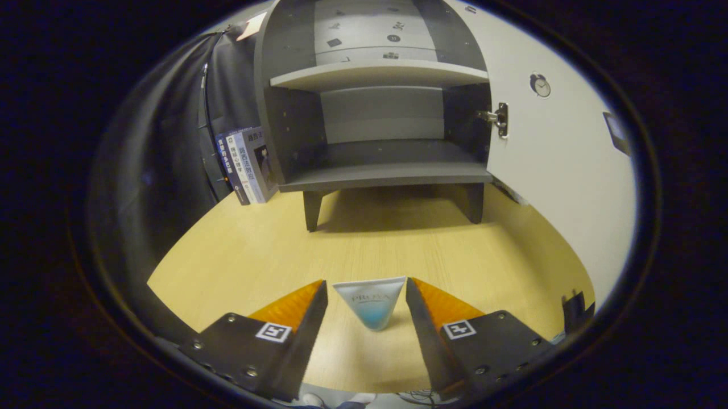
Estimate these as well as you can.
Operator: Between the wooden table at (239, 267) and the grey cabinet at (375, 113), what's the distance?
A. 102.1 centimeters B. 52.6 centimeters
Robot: B. 52.6 centimeters
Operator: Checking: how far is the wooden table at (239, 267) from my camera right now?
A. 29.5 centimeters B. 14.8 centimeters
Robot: A. 29.5 centimeters
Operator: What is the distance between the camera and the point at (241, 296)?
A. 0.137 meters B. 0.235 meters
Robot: B. 0.235 meters
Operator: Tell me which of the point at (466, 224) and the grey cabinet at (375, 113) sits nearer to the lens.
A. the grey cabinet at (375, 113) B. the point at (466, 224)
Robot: B. the point at (466, 224)
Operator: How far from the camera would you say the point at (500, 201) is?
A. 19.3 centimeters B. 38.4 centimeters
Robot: B. 38.4 centimeters
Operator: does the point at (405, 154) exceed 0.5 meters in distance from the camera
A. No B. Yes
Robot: A. No
